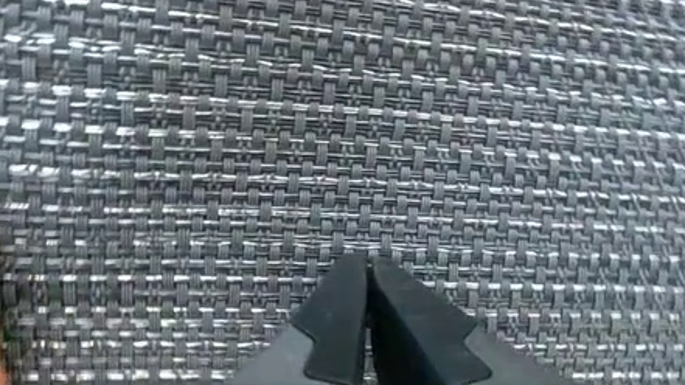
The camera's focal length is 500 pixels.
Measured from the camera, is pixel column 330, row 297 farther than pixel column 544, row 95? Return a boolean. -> False
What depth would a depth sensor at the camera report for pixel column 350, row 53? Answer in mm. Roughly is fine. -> ~125 mm
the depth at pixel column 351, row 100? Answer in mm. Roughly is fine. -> ~127 mm
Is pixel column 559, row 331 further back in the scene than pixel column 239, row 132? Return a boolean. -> True
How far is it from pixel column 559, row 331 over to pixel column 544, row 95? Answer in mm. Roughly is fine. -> ~67 mm
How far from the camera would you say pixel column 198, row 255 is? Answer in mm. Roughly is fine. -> ~122 mm
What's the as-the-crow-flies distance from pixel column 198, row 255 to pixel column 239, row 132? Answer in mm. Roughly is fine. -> ~32 mm
